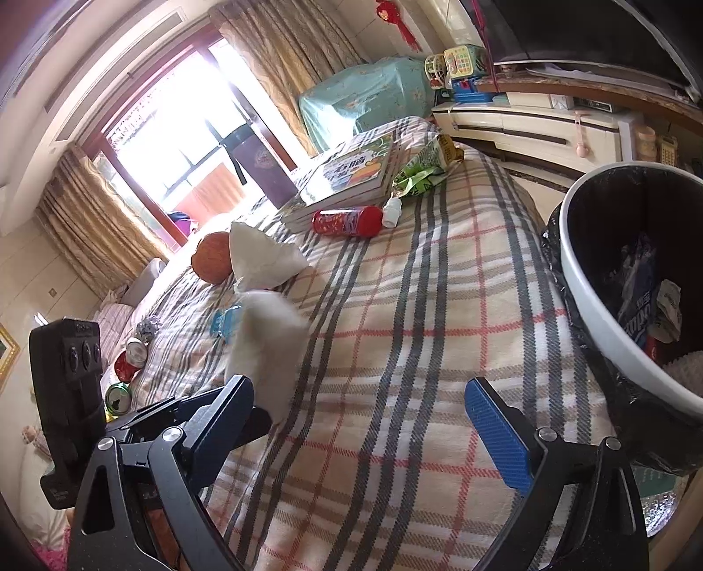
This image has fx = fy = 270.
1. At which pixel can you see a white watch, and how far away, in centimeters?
I don't see a white watch.
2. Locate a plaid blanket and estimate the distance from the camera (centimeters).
(418, 352), 15.1 cm
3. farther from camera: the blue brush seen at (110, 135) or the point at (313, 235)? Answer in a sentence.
There isn't a blue brush in this view.
